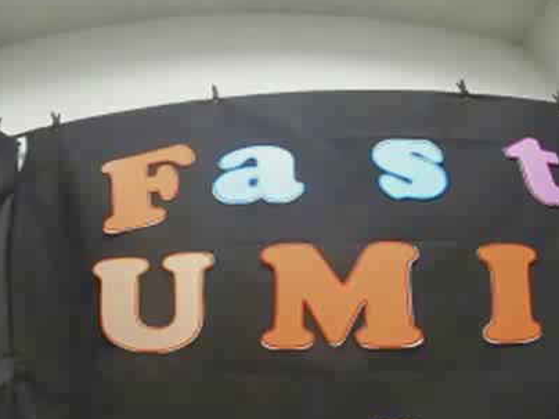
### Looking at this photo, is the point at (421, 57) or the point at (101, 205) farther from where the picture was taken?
point at (421, 57)

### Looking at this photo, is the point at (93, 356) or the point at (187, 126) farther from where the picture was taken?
point at (187, 126)

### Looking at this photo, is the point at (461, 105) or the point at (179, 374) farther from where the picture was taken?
point at (461, 105)

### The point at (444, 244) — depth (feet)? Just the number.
3.3

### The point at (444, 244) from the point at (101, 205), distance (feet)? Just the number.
3.0

